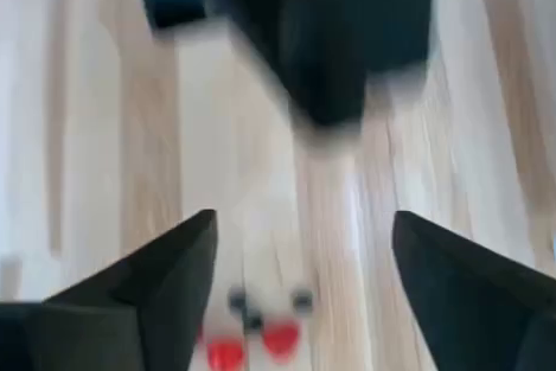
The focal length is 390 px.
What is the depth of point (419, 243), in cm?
8.9
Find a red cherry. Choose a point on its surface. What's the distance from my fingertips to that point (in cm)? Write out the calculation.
Where the fingertips would meet: at (309, 224), depth ≈ 10.9 cm
Red cherry: at (225, 349), depth ≈ 25.5 cm
Ahead = object depth − fingertip depth = 25.5 − 10.9 = 14.6 cm
Right of the fingertips ≈ -4.1 cm
Down from the fingertips ≈ 10.8 cm
Straight-line distance = √(ahead² + right² + down²) = √(14.6² + (-4.1)² + 10.8²) = 18.6 cm
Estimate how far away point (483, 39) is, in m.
0.319
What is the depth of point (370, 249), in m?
0.285
